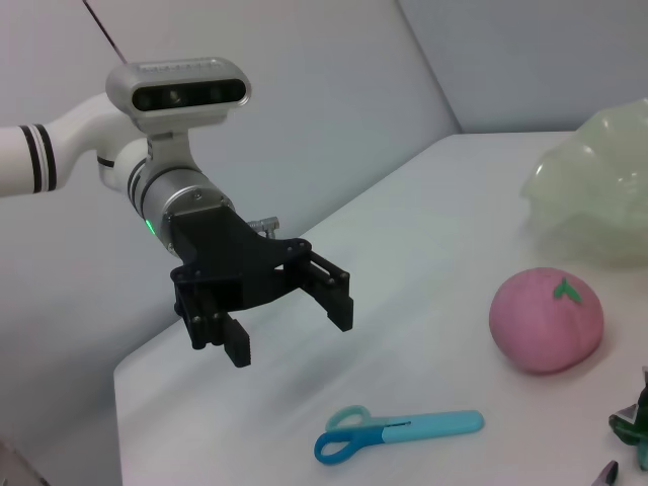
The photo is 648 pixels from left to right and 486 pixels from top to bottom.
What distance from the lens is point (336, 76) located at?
0.90 m

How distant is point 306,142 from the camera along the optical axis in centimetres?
90.2

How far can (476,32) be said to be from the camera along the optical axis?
790 millimetres

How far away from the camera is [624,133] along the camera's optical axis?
1.761 ft

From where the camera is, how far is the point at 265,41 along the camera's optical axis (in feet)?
2.82

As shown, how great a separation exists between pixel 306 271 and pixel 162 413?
0.993ft

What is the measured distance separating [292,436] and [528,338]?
199mm

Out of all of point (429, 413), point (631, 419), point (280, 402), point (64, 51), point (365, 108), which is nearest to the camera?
point (631, 419)

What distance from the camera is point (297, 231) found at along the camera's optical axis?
922mm

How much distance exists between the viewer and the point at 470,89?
87.9 centimetres

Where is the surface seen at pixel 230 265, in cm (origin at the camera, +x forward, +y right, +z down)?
(38.5, -6.3, 1.3)

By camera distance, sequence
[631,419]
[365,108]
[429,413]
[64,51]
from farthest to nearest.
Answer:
[365,108], [64,51], [429,413], [631,419]

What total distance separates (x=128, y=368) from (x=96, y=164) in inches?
10.45

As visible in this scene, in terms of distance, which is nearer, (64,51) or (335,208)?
(64,51)

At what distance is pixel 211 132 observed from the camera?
0.85 meters

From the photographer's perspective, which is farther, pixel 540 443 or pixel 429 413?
pixel 429 413

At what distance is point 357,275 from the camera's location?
0.67 m

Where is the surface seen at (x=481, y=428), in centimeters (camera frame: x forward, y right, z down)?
(37.7, 9.2, 11.3)

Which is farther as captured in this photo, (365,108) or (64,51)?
(365,108)

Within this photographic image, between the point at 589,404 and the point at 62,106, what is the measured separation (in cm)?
69.9

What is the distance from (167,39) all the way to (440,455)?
2.157 ft

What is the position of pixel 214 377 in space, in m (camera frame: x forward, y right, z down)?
(0.633, -0.120, 0.137)

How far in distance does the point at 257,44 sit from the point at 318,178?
0.681 ft
